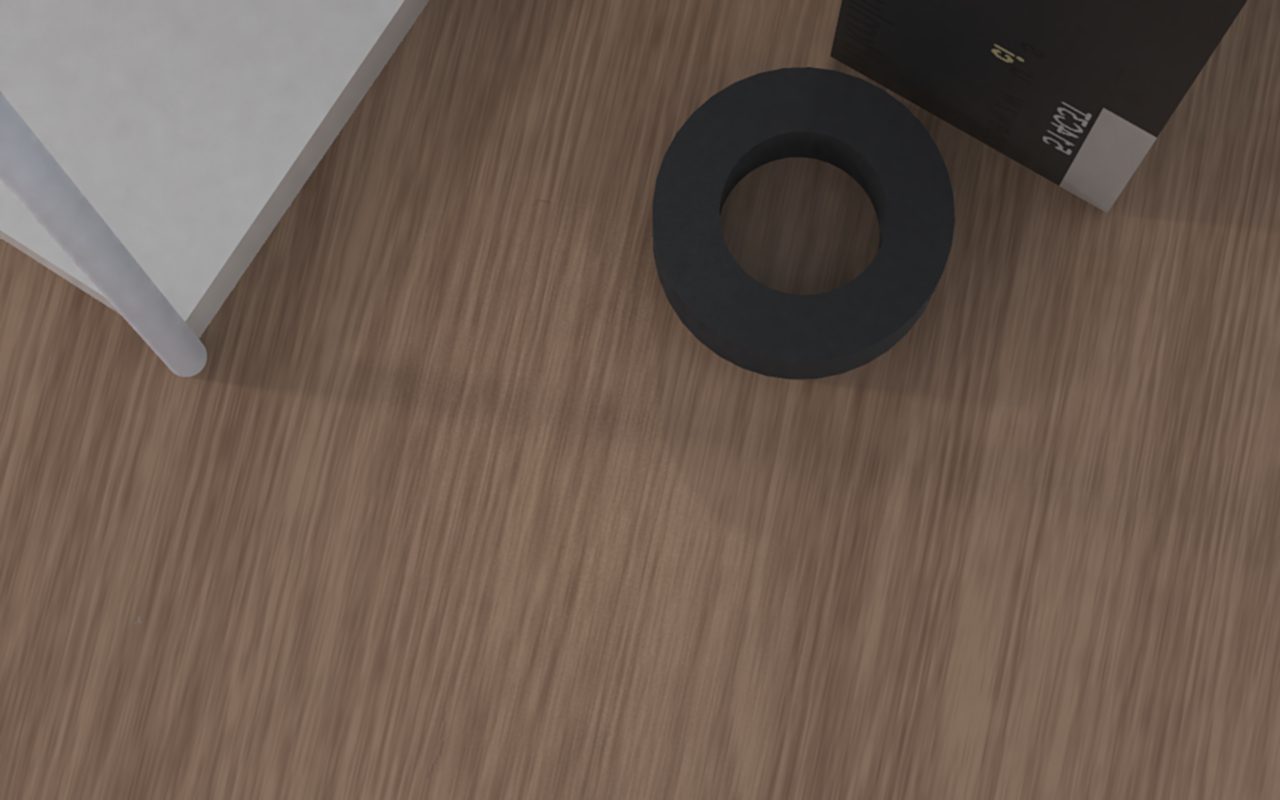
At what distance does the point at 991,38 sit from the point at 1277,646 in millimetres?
132

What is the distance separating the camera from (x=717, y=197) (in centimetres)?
53.7

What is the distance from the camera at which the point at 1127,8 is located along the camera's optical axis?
454mm

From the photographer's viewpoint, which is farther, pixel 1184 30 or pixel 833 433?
pixel 833 433

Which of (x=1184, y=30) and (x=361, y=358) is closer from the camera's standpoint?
(x=1184, y=30)

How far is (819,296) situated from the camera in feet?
1.75

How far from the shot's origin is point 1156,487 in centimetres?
54.6

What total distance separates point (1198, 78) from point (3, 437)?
245 millimetres

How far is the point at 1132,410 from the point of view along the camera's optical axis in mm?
549

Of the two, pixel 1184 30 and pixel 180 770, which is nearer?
pixel 1184 30

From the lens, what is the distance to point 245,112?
1.783ft

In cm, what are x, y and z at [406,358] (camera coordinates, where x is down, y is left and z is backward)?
(-0.8, 4.6, -55.2)

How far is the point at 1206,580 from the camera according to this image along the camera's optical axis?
0.54 meters

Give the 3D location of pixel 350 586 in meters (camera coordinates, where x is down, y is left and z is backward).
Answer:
(0.036, 0.056, -0.544)

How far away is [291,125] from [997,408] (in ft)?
0.48

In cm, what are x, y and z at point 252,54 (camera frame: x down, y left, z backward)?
(-6.7, 7.5, -54.5)

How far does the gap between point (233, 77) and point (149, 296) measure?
0.07 meters

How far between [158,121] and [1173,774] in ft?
0.76

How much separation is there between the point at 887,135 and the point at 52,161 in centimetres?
18.6

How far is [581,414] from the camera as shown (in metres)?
0.55

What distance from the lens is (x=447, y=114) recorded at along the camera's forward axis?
560 mm
